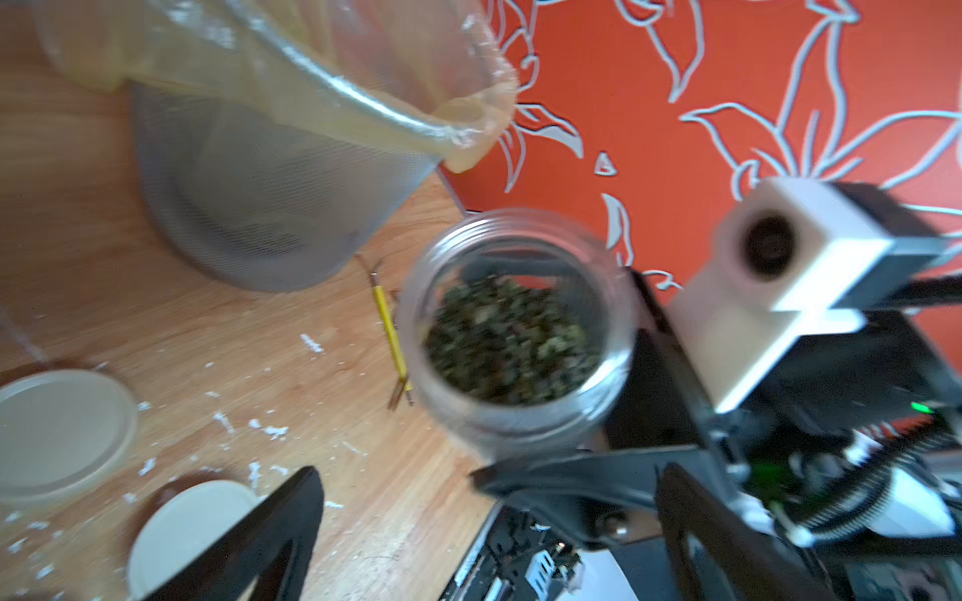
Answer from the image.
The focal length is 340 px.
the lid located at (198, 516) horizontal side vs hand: left
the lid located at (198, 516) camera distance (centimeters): 26.5
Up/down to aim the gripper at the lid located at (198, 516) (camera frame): down
